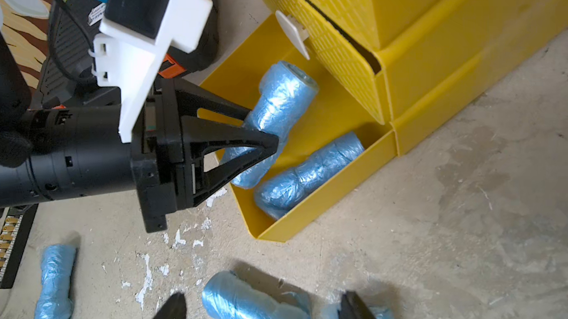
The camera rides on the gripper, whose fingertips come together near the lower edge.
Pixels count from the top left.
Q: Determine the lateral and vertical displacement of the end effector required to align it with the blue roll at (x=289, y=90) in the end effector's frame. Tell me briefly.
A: The gripper should go 0.7 inches right and 1.3 inches up.
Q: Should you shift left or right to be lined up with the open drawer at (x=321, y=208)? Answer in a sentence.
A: The side of the gripper that the open drawer is on is the right.
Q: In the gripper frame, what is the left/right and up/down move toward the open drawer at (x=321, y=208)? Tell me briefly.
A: Shift 2.1 inches right and 2.9 inches down.
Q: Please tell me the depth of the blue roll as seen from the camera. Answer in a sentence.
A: Judging by eye, the blue roll is 7.9 inches from the camera.
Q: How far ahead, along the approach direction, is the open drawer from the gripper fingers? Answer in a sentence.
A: Along the tool axis, the open drawer sits beyond the tool tip by 5.7 inches.
